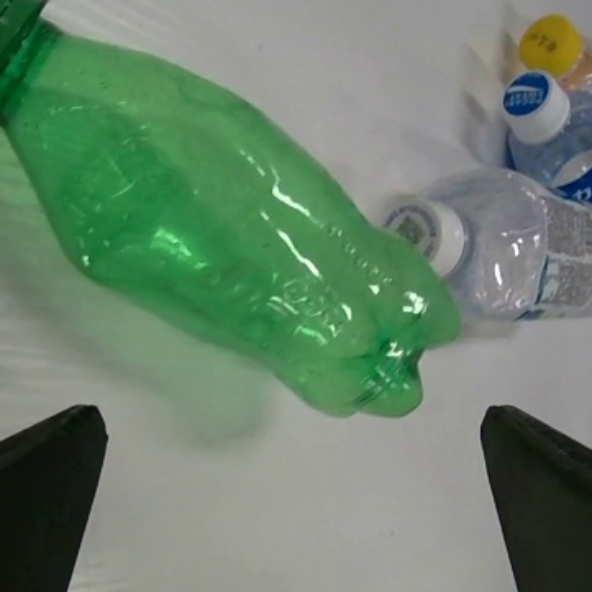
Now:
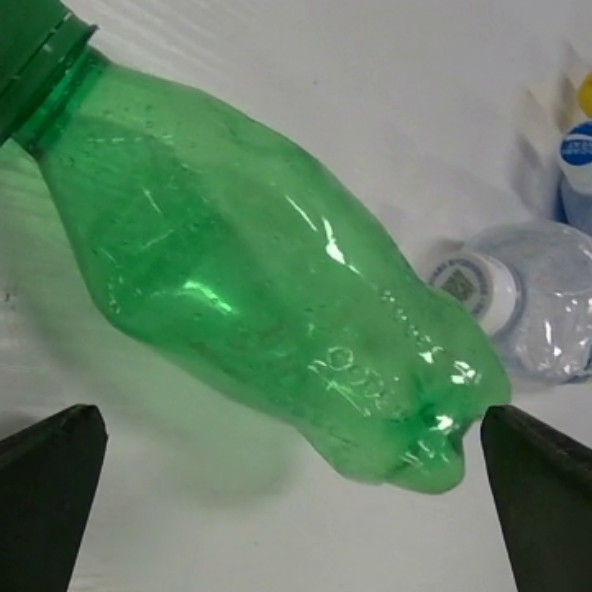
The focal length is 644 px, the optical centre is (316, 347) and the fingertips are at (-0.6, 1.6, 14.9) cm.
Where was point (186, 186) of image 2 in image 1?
[142, 145]
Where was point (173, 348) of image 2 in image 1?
[143, 293]
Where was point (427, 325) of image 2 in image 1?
[375, 258]
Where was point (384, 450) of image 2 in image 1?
[346, 377]
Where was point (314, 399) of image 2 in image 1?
[276, 333]
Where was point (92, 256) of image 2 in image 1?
[62, 213]
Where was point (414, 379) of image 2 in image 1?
[367, 310]
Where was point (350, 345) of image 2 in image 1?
[304, 278]
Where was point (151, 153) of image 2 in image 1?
[108, 118]
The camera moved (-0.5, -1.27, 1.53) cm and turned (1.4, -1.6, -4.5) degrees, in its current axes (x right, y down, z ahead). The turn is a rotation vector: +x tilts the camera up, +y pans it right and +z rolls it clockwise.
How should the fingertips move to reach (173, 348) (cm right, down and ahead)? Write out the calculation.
Same point in image 1: (143, 293)
Lens distortion: small
Corrected for the turn = (143, 293) rotated by (-1.4, 1.6, 4.5) degrees = (167, 297)
Shift in y = 297 - 348 = -51 px
Pixels from centre = 297 - 347 = -50 px
Depth = (focal length * move down - pixels from centre * move ahead) / shift = (644 * (-1.27) - (-50) * 1.53) / (-51) = (-817.88 - (-76.5)) / (-51) = -741.38 / (-51) = 14.5 cm
Right of the camera = (x - centre x) * depth / focal length = (173 - 316) * 14.5 / 644 = -3.2 cm
Down from the camera = (y - centre y) * depth / focal length = (348 - 347) * 14.5 / 644 = 0.0 cm
Offset = (right, down, depth) - fingertips = (-3.2, 0.0, 14.5) - (-0.6, 1.6, 14.9) = (-2.6, -1.6, -0.4) cm
Between the fingers? maybe
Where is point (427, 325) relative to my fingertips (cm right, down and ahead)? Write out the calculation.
Same point in image 1: (375, 258)
Lens distortion: small
Corrected for the turn = (375, 258) rotated by (-1.4, 1.6, 4.5) degrees = (399, 279)
Shift in y = 279 - 325 = -46 px
Pixels from centre = 279 - 347 = -68 px
Depth = (focal length * move down - pixels from centre * move ahead) / shift = (644 * (-1.27) - (-68) * 1.53) / (-46) = (-817.88 - (-104.04)) / (-46) = -713.84 / (-46) = 15.5 cm
Right of the camera = (x - centre x) * depth / focal length = (427 - 316) * 15.5 / 644 = 2.7 cm
Down from the camera = (y - centre y) * depth / focal length = (325 - 347) * 15.5 / 644 = -0.5 cm
Offset = (right, down, depth) - fingertips = (2.7, -0.5, 15.5) - (-0.6, 1.6, 14.9) = (3.3, -2.1, 0.6) cm
Between the fingers? no
